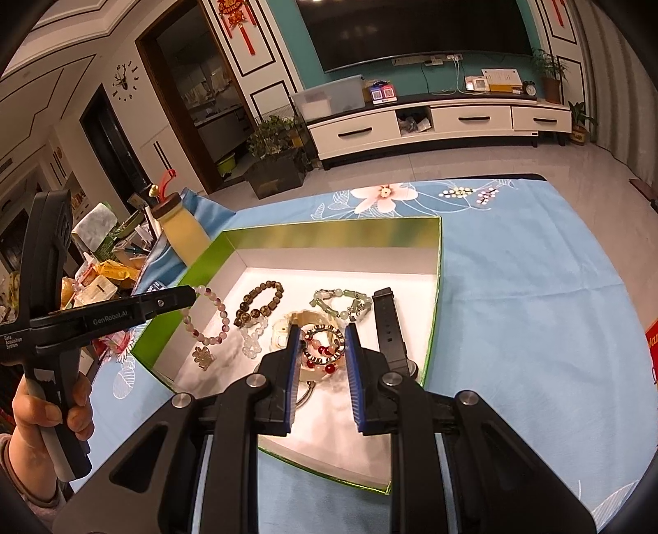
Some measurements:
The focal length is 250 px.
If I'm looking through this camera, how far away is the point at (135,349) (cm)? Roughly is fine. Write numbers in words.
twenty-one centimetres
Guess how far the point at (150,282) is from the lens. (Unit: cm) Roughly is fine. Write numbers in words.
thirty-nine centimetres
Determine the additional camera distance of the point at (191,122) over the point at (311,92). (Unit: cm) Roughly is fine. Write numbers in words.
seventy-four centimetres
the point at (444,346) further from lens than the point at (452,160)
no
Less than 49 centimetres between the lens and the point at (379,239)?
yes
